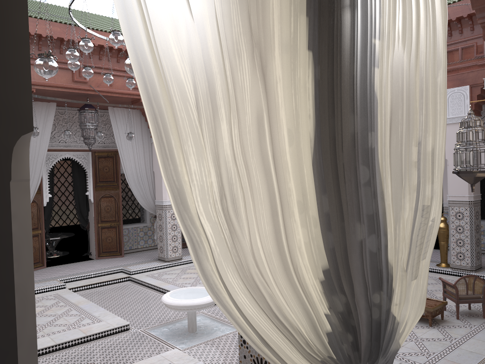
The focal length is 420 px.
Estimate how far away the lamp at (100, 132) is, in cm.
399.7
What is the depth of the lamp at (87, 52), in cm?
301.5
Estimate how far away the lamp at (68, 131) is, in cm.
377.5
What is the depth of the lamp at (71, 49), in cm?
257.7
